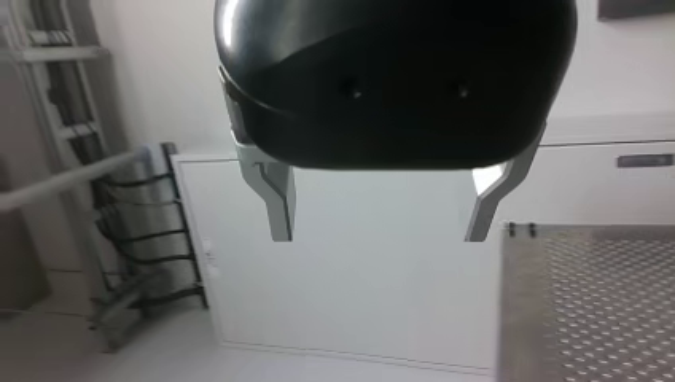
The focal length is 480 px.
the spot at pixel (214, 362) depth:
165 centimetres.
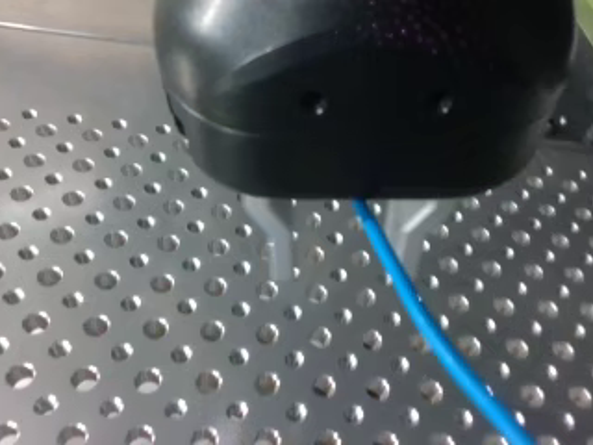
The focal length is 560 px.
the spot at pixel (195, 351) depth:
20 centimetres.
